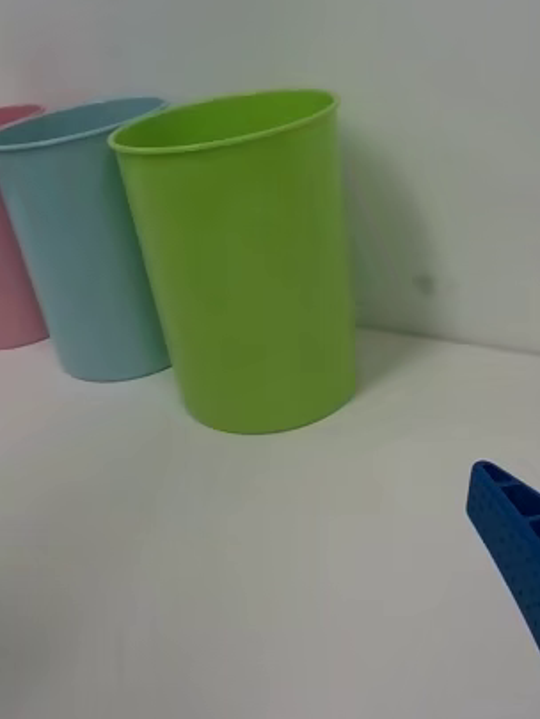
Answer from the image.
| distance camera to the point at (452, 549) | 42cm |
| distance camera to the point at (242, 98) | 54cm |
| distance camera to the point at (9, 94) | 74cm |
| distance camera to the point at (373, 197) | 58cm |
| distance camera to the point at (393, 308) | 63cm |
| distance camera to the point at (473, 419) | 51cm |
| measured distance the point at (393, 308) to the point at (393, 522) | 24cm |
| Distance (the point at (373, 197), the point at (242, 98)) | 14cm |
